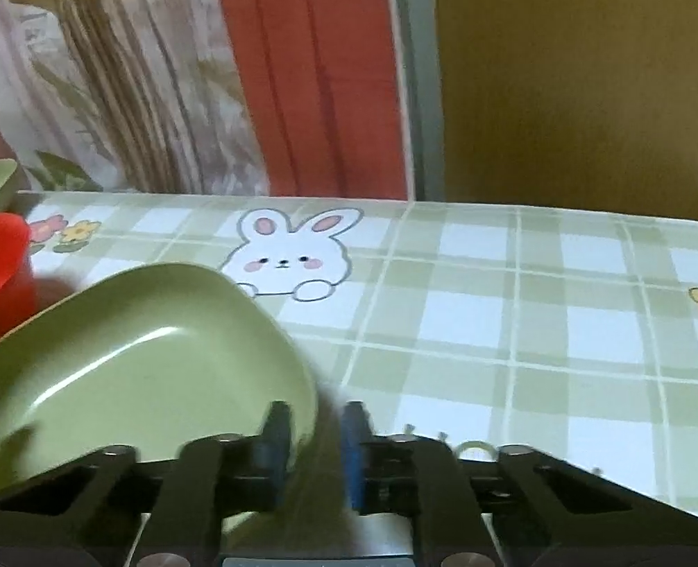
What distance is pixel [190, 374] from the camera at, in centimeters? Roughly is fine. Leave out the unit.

19

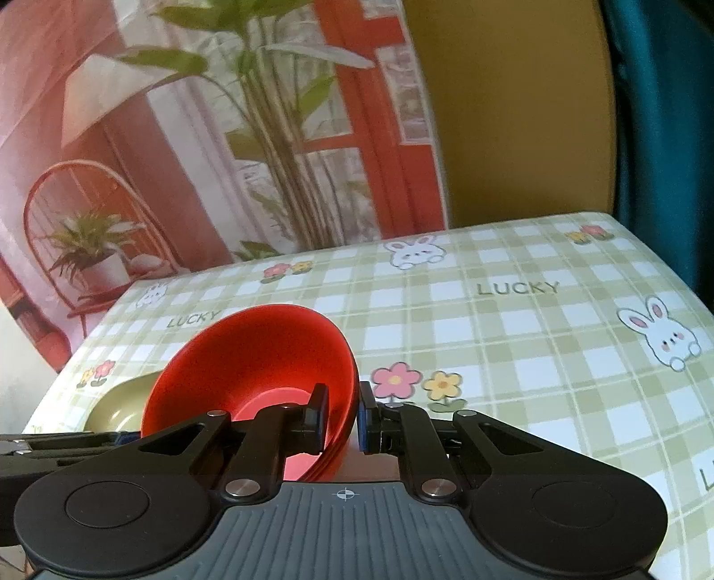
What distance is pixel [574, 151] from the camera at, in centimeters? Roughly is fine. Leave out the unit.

38

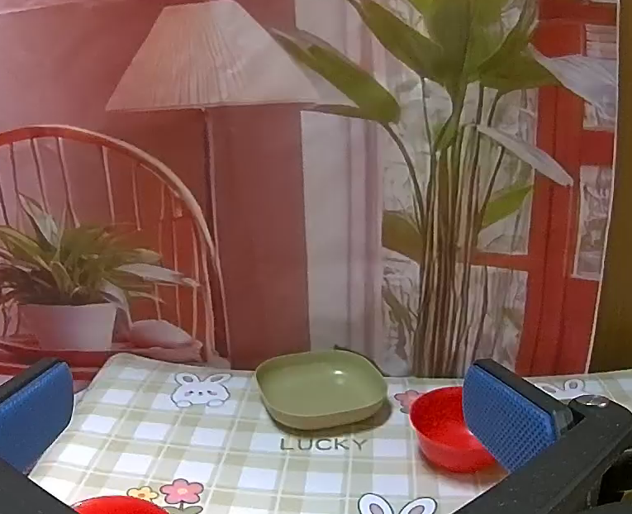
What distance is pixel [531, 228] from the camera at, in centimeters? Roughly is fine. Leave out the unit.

71

